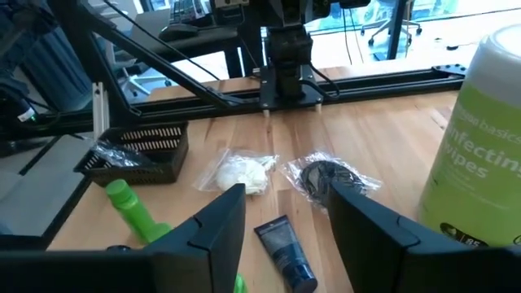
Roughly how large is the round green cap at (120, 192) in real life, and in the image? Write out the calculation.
Real span ≈ 2.5 cm
Endpoints: (113, 182), (125, 200)
Apparent span = sqrt((125 - 113)^2 + (200 - 182)^2) = 22 px
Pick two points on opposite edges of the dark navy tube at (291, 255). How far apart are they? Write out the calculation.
Real span ≈ 3.3 cm
Endpoints: (275, 264), (302, 250)
Apparent span = sqrt((302 - 275)^2 + (264 - 250)^2) = 30 px
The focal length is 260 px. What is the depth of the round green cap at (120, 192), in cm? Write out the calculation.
Depth = focal length * real span / apparent span = 260 * 2.5 / 22 = 29.5 cm
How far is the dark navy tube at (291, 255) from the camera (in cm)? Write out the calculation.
Depth = focal length * real span / apparent span = 260 * 3.3 / 30 = 28.6 cm
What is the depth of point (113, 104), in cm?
52.6
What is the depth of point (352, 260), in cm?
8.3
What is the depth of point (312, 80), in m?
0.588
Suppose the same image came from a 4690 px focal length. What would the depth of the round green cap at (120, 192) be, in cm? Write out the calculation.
Depth = focal length * real span / apparent span = 4690 * 2.5 / 22 = 533.0 cm
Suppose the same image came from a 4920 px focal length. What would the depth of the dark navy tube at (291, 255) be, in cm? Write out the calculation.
Depth = focal length * real span / apparent span = 4920 * 3.3 / 30 = 541.2 cm
